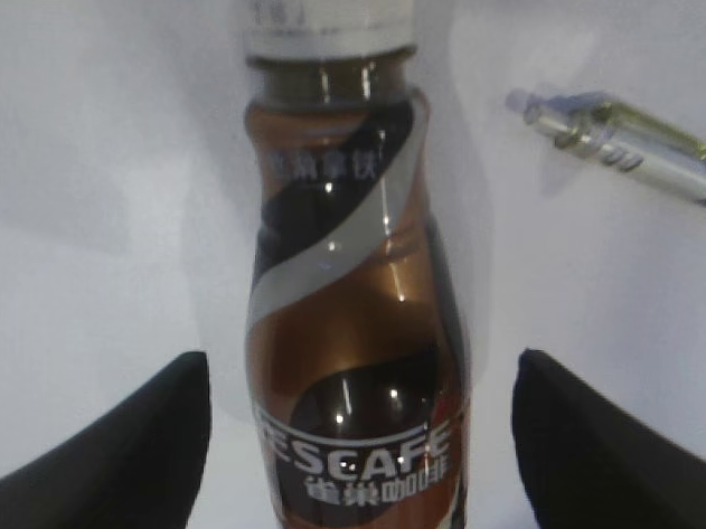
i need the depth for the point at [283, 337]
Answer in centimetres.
about 11.5 centimetres

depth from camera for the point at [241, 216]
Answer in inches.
about 5.9 inches

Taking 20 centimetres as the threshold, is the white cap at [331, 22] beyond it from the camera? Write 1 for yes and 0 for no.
0

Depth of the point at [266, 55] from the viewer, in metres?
about 0.094 metres

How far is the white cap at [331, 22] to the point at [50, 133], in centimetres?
about 8.4 centimetres

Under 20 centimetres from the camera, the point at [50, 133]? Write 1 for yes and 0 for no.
1

